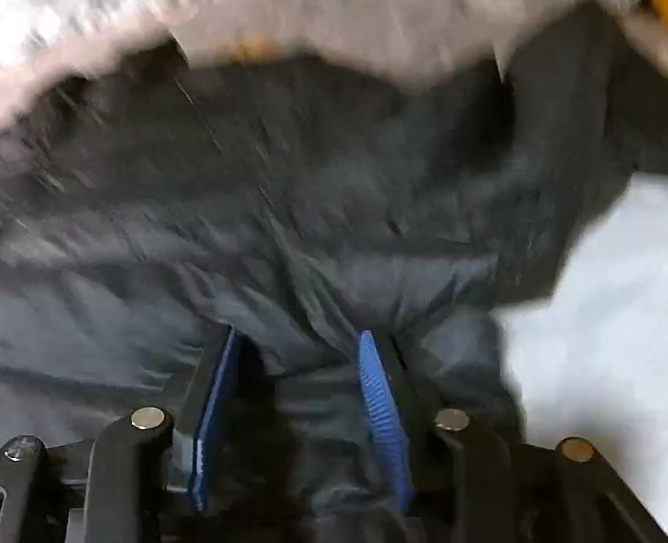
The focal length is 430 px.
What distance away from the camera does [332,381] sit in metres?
0.166

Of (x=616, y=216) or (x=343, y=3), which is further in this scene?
(x=343, y=3)

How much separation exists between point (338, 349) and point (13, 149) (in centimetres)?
36.7

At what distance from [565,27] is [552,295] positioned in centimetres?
17.2

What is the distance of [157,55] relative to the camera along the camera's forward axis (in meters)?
0.317

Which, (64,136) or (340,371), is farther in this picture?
(64,136)

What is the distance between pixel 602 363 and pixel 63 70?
666 millimetres

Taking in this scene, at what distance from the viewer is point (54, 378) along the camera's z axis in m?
0.168

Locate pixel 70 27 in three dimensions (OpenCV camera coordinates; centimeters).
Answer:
(-41.3, -38.1, 51.3)

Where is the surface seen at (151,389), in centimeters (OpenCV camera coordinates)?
(-7.5, 5.1, 16.6)

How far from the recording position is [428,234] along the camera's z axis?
0.195 meters

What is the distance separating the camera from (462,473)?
6.9 cm

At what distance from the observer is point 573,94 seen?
18.9cm

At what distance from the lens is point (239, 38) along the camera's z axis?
0.430m

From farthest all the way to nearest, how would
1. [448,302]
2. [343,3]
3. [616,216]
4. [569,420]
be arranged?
[343,3] > [616,216] > [448,302] > [569,420]

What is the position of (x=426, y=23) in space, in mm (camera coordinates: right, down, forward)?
(105, -262, 405)

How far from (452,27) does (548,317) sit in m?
0.351

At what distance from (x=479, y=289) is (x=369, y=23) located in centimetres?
36.1

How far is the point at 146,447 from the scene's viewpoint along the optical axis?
0.071 metres

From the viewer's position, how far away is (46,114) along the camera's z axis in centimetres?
32.1

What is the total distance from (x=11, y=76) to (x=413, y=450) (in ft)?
2.481

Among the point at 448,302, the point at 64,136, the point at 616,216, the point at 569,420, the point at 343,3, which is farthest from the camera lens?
the point at 343,3

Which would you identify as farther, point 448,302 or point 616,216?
point 616,216
